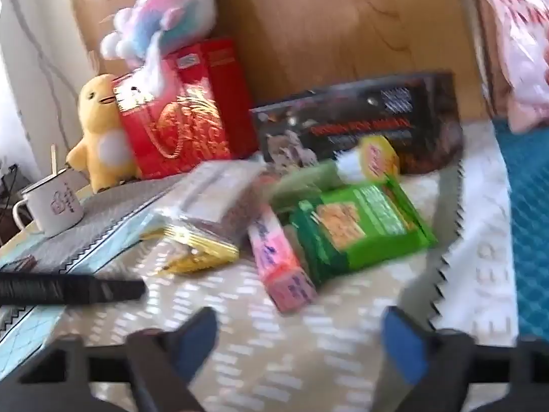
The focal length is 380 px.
the green snack packet at pixel (354, 227) width (real) (mm) ... 74
the green snack packet at pixel (354, 227) z-depth (mm) ... 223
